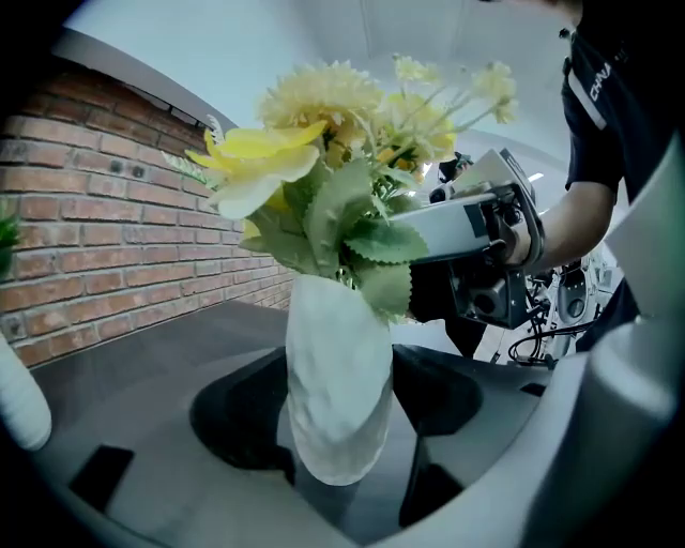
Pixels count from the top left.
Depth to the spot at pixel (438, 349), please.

That's 13.7 inches.

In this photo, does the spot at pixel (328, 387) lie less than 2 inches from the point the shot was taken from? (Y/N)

N

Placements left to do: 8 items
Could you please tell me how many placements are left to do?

8 items

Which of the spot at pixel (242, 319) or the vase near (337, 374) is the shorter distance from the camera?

It looks like the vase near (337, 374) is nearer.

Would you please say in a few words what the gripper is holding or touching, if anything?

A white textured vase

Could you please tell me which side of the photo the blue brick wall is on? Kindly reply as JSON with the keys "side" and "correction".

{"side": "left", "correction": "The brick wall is reddish-brown, not blue."}

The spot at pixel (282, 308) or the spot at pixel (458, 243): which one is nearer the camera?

Looks like the spot at pixel (458, 243).

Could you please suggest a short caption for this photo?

Yellow flowers beside a brick wall

